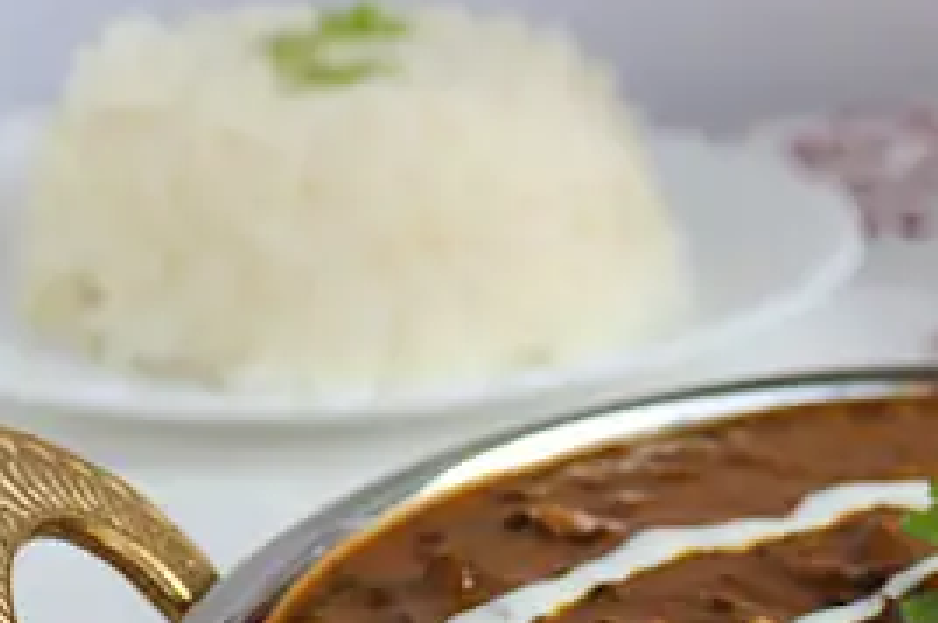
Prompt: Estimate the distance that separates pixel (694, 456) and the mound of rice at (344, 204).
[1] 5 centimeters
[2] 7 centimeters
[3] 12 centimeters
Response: [3]

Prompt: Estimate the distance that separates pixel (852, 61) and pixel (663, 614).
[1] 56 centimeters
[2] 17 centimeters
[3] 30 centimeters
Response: [3]

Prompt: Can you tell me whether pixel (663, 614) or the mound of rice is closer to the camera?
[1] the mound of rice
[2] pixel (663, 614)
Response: [2]

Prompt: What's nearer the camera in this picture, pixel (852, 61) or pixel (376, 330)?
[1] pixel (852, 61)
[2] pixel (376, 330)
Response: [2]

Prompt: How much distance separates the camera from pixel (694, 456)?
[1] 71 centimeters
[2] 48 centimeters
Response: [2]

